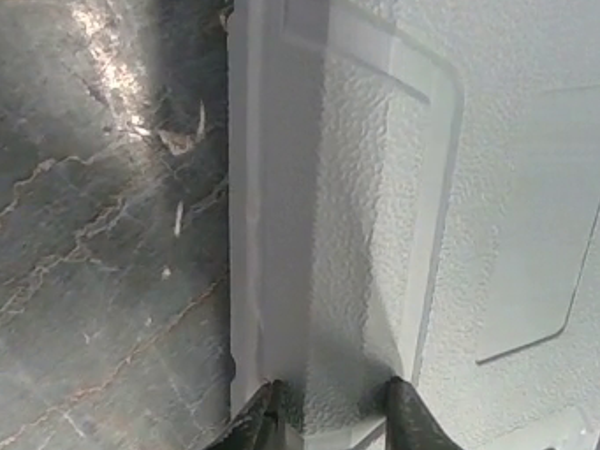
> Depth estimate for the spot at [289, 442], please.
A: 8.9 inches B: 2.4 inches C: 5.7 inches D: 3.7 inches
C
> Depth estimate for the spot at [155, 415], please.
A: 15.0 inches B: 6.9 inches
B
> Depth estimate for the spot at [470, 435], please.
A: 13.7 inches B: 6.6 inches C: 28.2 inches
B
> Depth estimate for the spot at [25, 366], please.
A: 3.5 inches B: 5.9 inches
B
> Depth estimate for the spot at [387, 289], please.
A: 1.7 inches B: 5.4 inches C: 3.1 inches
B
